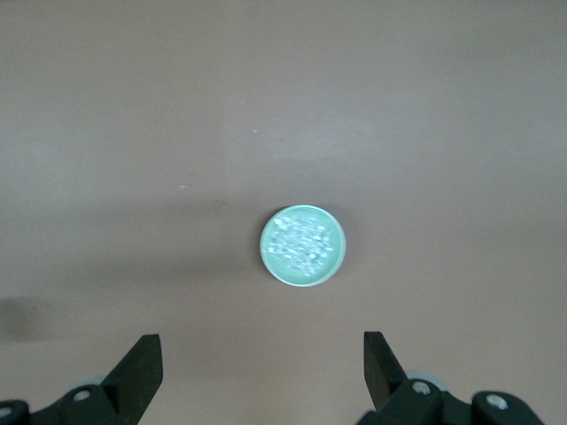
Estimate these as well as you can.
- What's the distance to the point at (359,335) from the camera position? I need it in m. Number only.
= 0.636
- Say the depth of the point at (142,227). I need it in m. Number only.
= 0.591
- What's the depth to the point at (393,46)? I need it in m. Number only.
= 0.577
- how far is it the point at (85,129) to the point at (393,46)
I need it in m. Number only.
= 0.536
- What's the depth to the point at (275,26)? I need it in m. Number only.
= 0.563
